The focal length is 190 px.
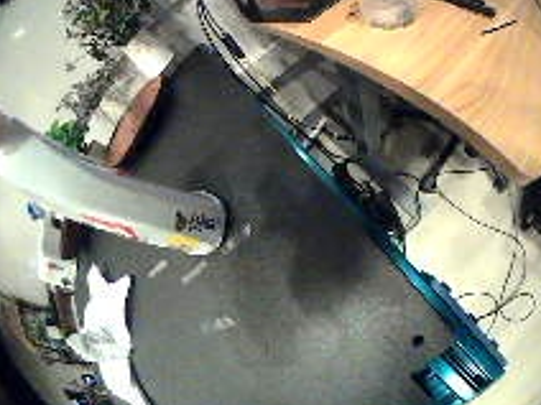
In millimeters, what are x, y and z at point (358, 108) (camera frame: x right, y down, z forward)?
(240, -259, 450)

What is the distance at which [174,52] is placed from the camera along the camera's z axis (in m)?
0.486

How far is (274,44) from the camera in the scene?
57.8cm

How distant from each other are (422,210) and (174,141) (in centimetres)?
100.6

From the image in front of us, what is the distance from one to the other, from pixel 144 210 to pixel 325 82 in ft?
3.352

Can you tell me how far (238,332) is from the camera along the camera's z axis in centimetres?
17.3

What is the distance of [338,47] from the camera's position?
0.681 feet

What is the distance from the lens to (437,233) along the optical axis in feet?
2.265

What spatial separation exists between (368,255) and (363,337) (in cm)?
6.6

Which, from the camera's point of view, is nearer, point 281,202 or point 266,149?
point 281,202

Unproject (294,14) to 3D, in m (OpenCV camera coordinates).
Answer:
(0.032, -0.387, 0.276)

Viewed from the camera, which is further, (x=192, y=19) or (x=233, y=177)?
(x=192, y=19)

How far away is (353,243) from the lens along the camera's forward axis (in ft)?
0.464

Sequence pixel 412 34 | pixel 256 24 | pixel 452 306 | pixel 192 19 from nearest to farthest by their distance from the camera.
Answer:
pixel 452 306, pixel 412 34, pixel 256 24, pixel 192 19

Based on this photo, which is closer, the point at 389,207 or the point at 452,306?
the point at 452,306

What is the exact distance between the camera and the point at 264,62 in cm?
62.3

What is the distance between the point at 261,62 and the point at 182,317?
791 mm

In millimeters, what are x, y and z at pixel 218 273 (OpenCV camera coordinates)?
(-56, 76, 200)

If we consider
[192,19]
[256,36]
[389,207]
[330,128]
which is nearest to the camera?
[192,19]

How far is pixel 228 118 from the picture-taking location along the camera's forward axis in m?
0.256

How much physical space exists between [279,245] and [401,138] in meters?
1.003

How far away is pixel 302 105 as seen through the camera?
0.909 meters

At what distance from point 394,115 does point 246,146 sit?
3.378 feet
